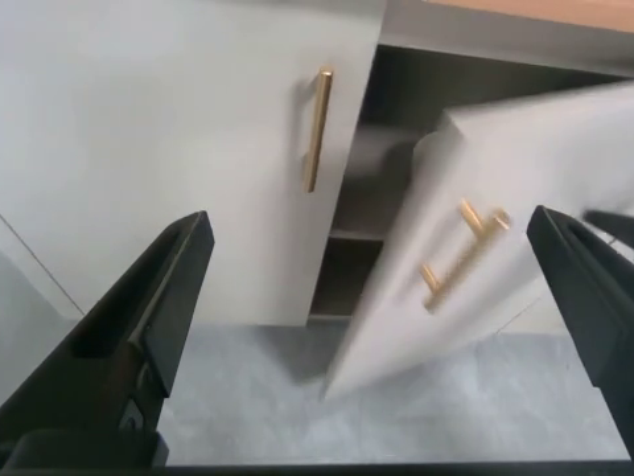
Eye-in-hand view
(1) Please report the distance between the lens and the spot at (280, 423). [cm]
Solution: 85.4 cm
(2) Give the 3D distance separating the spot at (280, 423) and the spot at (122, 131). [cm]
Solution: 64.8 cm
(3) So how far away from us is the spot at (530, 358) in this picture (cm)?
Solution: 99.4 cm
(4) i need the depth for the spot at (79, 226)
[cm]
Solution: 54.0 cm
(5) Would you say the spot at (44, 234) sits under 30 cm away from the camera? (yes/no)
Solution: no
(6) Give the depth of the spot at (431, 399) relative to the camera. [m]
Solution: 0.917 m
